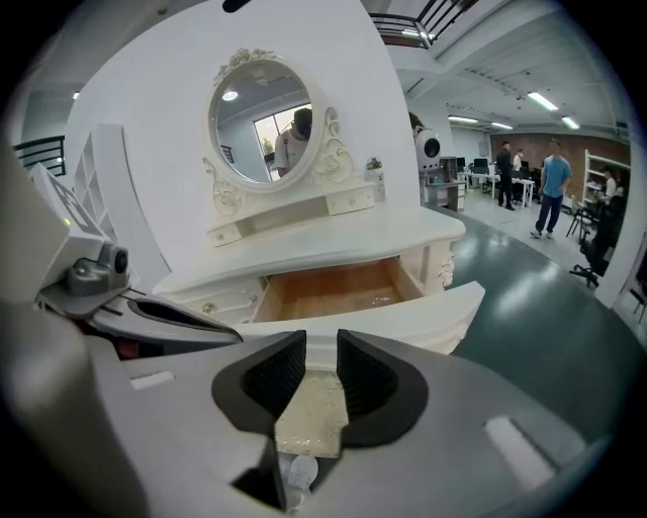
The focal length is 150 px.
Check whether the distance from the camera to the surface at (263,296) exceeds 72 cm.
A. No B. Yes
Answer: A
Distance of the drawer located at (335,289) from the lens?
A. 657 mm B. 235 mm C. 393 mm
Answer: C
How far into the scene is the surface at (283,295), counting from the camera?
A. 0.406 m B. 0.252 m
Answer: A
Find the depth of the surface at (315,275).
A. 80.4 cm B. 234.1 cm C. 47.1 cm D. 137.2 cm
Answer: C
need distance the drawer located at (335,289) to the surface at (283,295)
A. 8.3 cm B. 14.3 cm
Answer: B
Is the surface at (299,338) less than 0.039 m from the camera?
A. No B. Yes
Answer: A
